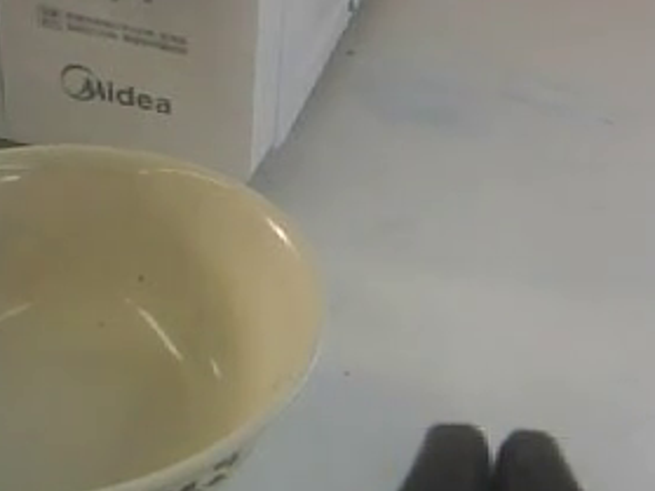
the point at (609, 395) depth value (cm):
34.0
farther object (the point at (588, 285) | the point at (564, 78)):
point at (564, 78)
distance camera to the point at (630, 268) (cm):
39.0
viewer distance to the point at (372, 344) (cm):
35.4
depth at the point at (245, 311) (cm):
32.1
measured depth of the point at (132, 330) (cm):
34.9
